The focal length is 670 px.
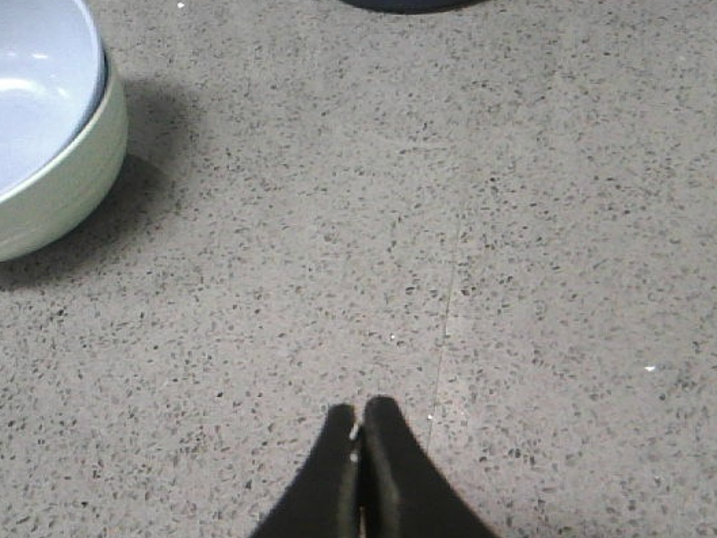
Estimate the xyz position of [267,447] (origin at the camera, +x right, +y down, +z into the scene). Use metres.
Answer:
(-0.033, 0.065, 0.241)

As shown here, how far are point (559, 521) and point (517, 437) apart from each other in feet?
0.10

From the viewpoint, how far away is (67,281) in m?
0.30

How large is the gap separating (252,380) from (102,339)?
71 mm

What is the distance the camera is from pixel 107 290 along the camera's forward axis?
295 millimetres

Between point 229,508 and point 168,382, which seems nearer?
point 229,508

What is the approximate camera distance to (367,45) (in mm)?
368

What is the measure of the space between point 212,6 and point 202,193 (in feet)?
0.52

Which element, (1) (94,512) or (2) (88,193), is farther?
(2) (88,193)

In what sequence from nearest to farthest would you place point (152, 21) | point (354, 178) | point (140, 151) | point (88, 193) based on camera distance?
point (88, 193)
point (354, 178)
point (140, 151)
point (152, 21)

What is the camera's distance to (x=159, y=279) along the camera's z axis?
0.29 meters

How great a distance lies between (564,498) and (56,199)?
0.725 ft

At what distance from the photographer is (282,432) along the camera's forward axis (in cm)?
24.4

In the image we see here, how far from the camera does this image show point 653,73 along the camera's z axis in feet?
1.05

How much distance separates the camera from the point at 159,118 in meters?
0.36

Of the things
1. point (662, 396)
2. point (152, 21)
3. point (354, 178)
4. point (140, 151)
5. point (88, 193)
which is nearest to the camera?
point (662, 396)

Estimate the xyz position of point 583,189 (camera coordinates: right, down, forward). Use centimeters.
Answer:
(9.6, -3.4, 28.7)

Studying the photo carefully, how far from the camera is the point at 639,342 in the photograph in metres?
0.24

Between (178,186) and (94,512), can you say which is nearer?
(94,512)

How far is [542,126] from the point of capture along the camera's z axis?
31.2cm

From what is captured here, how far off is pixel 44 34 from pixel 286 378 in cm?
20.6

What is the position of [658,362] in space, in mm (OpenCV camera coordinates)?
(106, 33, 237)

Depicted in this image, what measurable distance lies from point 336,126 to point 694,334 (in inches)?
7.35
